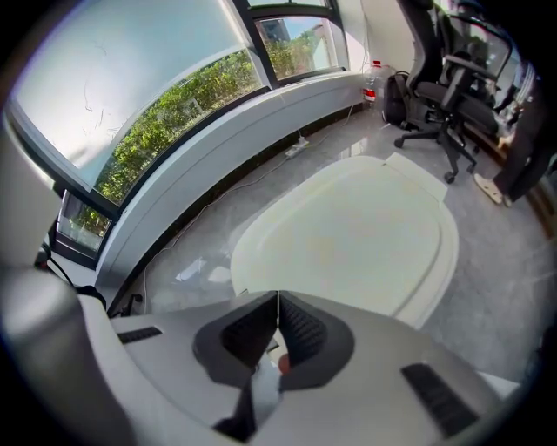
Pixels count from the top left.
Q: Is the surface at x=177, y=153 more than 14 inches from where the picture was taken? Answer yes or no.
A: yes
Q: Depth of the surface at x=365, y=131 from the viewer? Round it. Use a full sentence.
A: Along the camera's viewing axis, the surface at x=365, y=131 is 30 inches out.
Q: Say which is nearer to the lens: the surface at x=282, y=170 or the surface at x=215, y=270. Use a full sentence.
A: Measured from the camera, the closer of the surface at x=282, y=170 and the surface at x=215, y=270 is the surface at x=215, y=270.
Q: Say the depth of the surface at x=248, y=105. Round it. Use a full sentence.
A: The distance between the camera and the surface at x=248, y=105 comes out to 25 inches.
Q: does the camera sit more than 20 inches from the surface at x=297, y=158
Answer yes or no.
A: yes
Q: I'd like the distance from the camera to the surface at x=291, y=151. Round it. Use a full sentence.
A: The camera is separated from the surface at x=291, y=151 by 32 inches.
